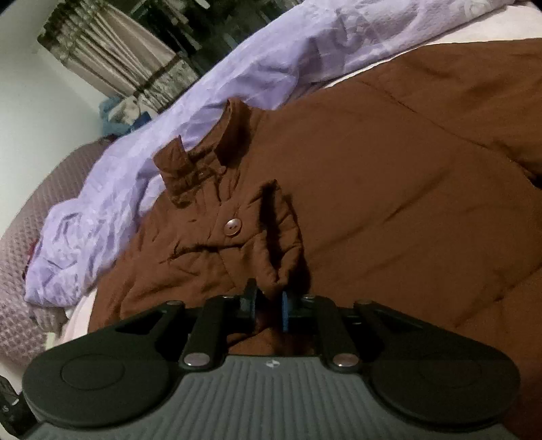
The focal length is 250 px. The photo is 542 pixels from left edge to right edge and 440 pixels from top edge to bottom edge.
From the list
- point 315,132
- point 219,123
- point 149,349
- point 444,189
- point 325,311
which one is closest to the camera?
point 149,349

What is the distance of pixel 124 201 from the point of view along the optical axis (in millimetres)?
446

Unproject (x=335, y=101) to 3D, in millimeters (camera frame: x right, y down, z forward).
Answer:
(61, -121, 220)

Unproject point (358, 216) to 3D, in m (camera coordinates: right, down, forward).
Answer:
(0.048, -0.005, 0.136)

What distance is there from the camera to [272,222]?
16.1 cm

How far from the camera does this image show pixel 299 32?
29.5cm

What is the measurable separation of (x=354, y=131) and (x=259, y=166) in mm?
97

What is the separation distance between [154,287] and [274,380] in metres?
0.19

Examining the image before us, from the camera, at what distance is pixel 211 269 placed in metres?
0.18

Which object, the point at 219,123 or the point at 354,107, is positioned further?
the point at 219,123

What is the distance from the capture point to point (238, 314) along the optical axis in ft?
0.30

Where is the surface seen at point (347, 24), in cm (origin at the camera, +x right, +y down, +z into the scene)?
(10.1, -27.5, 25.1)

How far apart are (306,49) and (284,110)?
109 mm

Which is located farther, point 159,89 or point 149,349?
point 159,89

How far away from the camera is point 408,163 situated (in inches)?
5.15

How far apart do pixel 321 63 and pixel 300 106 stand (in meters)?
0.10

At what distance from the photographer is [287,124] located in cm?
25.3

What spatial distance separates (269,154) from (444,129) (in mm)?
161

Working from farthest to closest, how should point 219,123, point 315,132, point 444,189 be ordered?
point 219,123 → point 315,132 → point 444,189

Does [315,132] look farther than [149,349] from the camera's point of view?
Yes

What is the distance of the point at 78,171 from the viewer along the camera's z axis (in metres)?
1.39

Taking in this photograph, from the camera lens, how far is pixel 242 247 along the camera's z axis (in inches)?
6.13

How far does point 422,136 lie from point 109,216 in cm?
57.6
